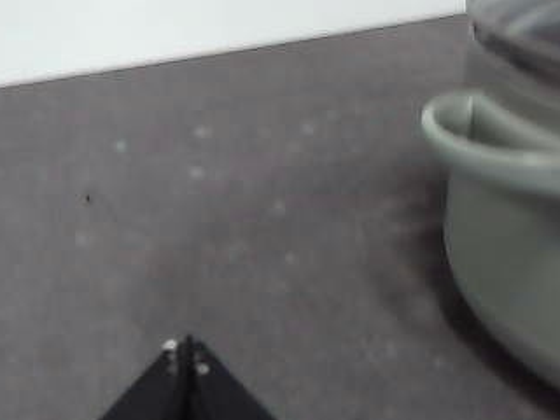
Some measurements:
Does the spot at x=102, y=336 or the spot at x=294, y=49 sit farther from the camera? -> the spot at x=294, y=49
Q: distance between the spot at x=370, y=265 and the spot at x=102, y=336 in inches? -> 5.8 inches
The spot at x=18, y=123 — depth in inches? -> 25.3 inches
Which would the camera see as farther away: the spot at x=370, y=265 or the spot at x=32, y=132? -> the spot at x=32, y=132
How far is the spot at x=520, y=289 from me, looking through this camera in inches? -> 12.3 inches
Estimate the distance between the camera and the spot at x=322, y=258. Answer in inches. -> 17.3 inches
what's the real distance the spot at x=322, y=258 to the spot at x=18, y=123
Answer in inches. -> 13.0 inches
